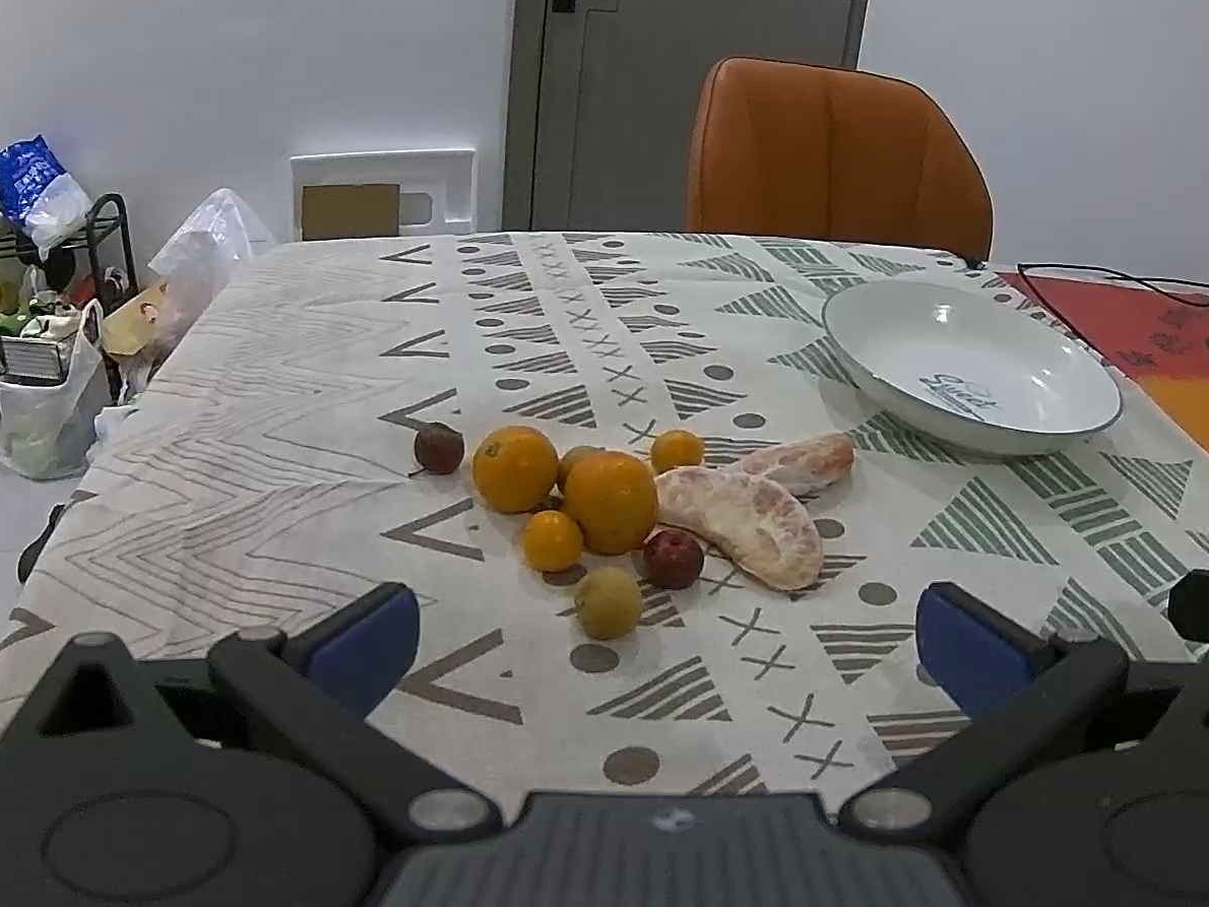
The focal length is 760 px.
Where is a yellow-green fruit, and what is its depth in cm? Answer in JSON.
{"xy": [610, 594], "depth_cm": 26.9}
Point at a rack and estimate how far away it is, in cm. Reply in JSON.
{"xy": [108, 218], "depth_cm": 143.8}
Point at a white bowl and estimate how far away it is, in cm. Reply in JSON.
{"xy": [976, 375], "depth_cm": 49.6}
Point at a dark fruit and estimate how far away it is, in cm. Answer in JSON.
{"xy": [672, 554], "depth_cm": 29.6}
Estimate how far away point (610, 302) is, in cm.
52.7
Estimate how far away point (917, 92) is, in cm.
98.7
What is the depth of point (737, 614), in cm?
29.2
